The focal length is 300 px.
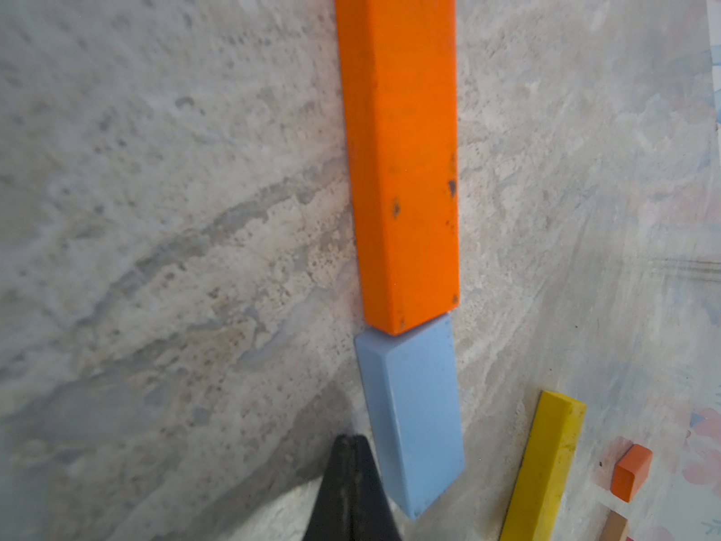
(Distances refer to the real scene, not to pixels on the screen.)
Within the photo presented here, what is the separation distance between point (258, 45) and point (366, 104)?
2.7cm

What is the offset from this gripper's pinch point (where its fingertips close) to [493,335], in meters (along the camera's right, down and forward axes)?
(0.063, -0.024, 0.044)

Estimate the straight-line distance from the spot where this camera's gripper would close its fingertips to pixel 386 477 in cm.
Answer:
2.0

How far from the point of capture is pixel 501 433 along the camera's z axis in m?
0.16

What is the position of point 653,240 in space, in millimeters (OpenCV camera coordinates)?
(247, -24, 263)

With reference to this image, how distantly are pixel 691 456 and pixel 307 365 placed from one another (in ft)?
2.75

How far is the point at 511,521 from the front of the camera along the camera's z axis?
171 millimetres

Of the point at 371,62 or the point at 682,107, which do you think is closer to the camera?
the point at 371,62

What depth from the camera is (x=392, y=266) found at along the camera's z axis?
80 millimetres

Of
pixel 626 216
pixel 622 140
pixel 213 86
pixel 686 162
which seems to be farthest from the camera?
pixel 686 162

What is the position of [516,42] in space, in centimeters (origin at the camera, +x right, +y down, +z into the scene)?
(6.0, -8.2, 12.0)

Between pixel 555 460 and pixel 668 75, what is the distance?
0.26 m

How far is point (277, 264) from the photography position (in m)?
0.08

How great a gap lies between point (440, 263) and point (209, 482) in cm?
8.2

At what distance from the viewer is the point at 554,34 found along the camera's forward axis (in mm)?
134

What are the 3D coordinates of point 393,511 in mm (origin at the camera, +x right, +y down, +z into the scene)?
(13, 87, 116)

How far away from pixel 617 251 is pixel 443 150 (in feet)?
0.68

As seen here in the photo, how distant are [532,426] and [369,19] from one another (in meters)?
0.20

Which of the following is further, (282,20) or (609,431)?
(609,431)

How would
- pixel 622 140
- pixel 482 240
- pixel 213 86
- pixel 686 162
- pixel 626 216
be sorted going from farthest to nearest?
pixel 686 162, pixel 626 216, pixel 622 140, pixel 482 240, pixel 213 86

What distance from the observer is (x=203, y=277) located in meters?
0.07

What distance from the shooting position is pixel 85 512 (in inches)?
2.35

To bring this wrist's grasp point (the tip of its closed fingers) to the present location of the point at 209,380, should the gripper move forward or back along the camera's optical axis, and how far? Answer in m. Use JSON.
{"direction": "back", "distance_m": 0.024}

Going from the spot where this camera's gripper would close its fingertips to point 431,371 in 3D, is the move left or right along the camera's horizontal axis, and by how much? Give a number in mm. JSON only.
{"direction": "right", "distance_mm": 24}

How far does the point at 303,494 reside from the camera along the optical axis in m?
0.09

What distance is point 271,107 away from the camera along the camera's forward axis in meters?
0.07
